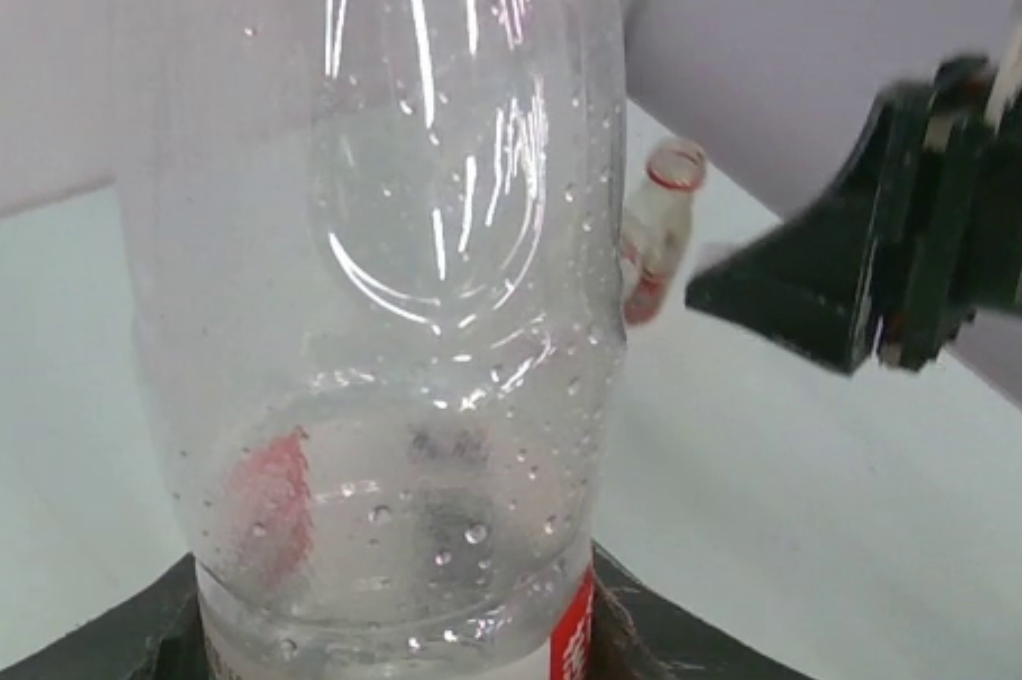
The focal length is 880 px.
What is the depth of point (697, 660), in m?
0.08
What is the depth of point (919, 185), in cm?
28.7
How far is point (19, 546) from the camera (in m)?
0.52
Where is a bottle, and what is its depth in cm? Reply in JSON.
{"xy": [659, 207], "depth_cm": 61.6}
